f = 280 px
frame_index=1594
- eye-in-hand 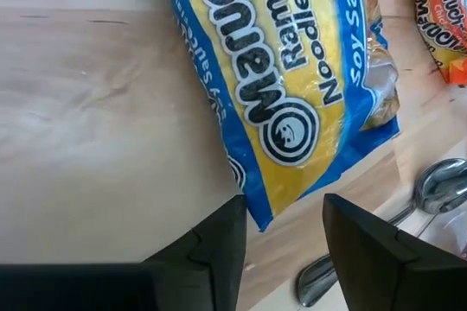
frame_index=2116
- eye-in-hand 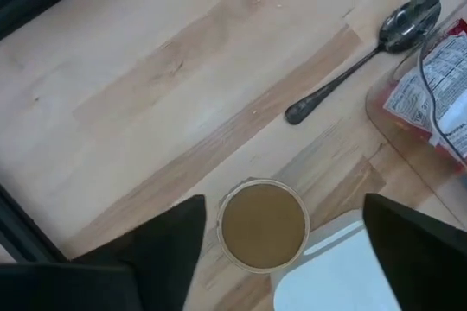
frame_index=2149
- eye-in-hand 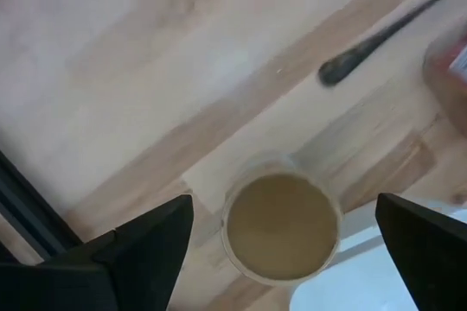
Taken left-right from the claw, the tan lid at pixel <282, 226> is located 0.1 cm left.
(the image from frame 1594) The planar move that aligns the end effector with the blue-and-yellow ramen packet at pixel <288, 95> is 0.2 cm left and 4.2 cm up.
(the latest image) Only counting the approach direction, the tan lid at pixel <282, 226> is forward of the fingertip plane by 2.2 cm.
